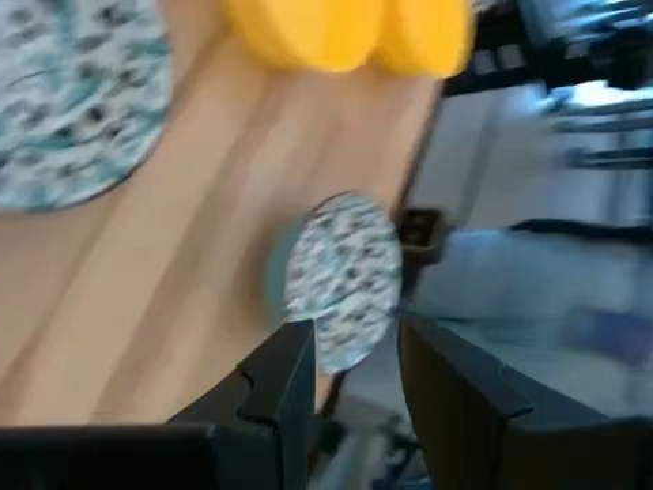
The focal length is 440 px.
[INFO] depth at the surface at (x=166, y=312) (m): 0.250
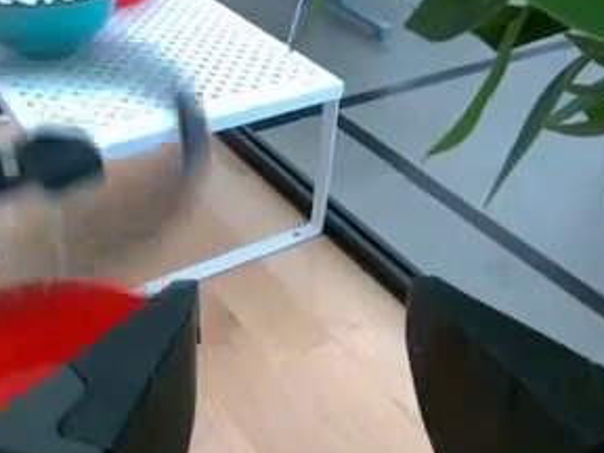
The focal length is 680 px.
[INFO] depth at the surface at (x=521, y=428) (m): 0.074
